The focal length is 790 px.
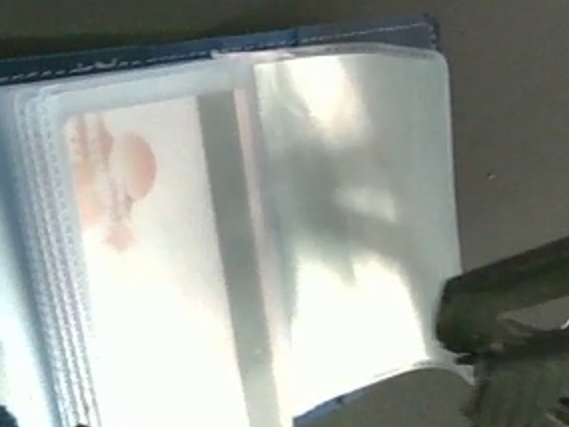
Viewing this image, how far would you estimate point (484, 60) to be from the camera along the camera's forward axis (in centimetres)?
30.1

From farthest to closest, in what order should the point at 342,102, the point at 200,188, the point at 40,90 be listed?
the point at 342,102
the point at 200,188
the point at 40,90

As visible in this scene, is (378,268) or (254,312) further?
(378,268)

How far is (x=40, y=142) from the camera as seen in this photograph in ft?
0.452

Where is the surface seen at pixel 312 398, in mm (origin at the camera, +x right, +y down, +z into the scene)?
(8, 49, 208)

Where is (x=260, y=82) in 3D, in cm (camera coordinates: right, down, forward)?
(-0.5, -3.1, 18.6)

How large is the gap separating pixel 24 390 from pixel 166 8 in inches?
3.47

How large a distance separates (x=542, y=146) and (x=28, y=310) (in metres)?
0.269

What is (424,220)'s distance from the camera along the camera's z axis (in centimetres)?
20.0

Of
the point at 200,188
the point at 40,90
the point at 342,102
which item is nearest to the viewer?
the point at 40,90

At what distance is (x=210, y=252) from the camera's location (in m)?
0.171

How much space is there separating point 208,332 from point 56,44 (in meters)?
0.066

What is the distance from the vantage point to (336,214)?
20.2 cm

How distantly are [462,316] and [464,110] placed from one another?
139 millimetres

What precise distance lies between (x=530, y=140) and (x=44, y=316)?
0.831 feet

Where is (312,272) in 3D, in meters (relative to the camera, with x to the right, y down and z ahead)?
(0.007, 0.015, 0.203)

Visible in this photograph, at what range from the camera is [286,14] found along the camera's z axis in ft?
0.691

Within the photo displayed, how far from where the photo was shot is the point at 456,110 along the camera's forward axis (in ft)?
0.935

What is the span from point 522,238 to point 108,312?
228mm

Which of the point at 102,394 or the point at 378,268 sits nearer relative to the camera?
the point at 102,394

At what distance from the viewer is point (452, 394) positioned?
28.7 centimetres

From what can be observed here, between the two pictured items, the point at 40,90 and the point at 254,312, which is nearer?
the point at 40,90

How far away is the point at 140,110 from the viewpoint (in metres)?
0.155
